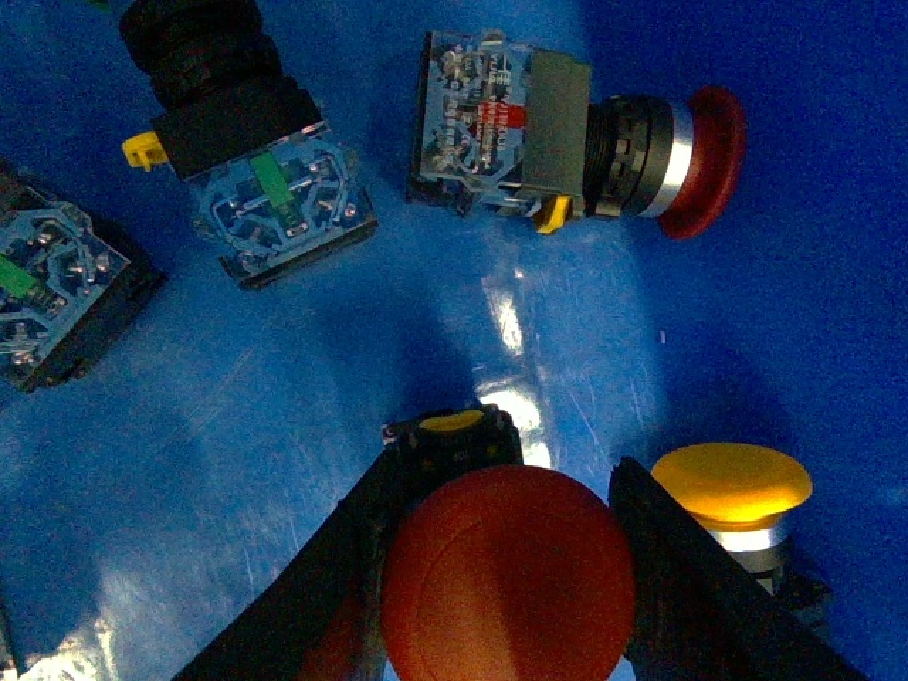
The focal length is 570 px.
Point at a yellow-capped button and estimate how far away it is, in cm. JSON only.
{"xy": [739, 488], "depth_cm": 14.0}
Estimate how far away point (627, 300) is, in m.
0.164
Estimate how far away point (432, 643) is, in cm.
7.4
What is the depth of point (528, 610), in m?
0.075
